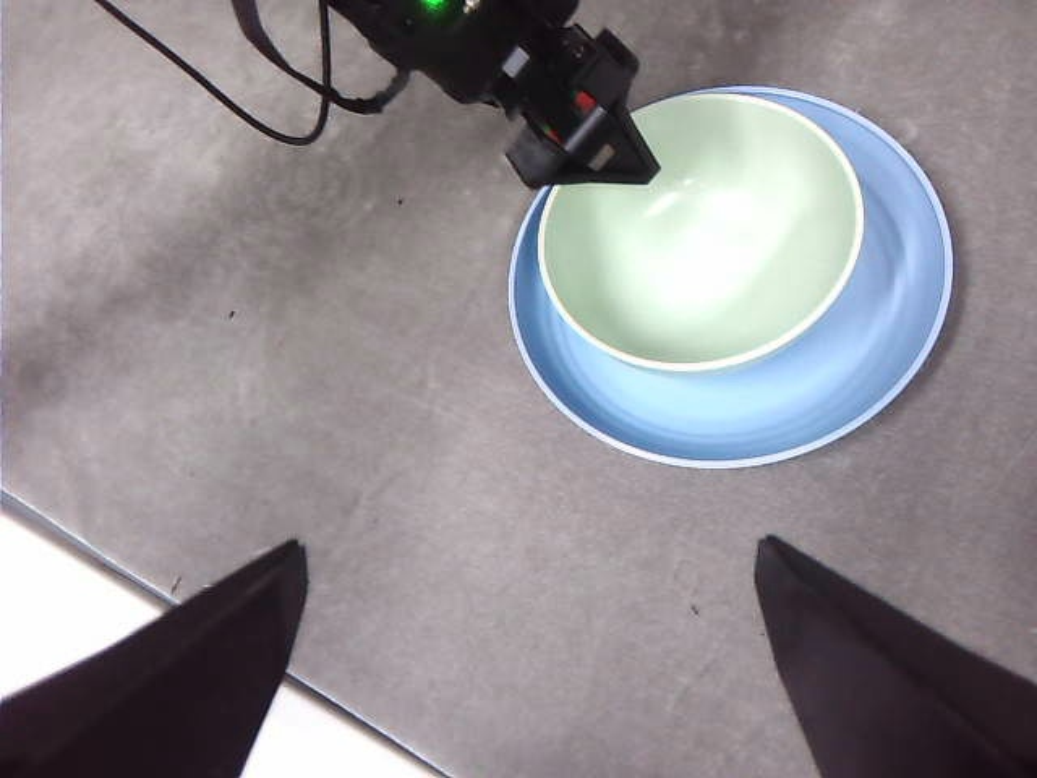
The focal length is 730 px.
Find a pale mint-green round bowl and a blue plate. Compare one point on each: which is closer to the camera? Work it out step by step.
Pale mint-green round bowl: at (700, 268), depth ≈ 36.4 cm
Blue plate: at (772, 409), depth ≈ 33.1 cm
Depths: 33.1 < 36.4
Answer: blue plate
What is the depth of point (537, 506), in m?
0.350
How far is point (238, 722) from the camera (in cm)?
10.0
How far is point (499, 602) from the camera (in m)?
0.338
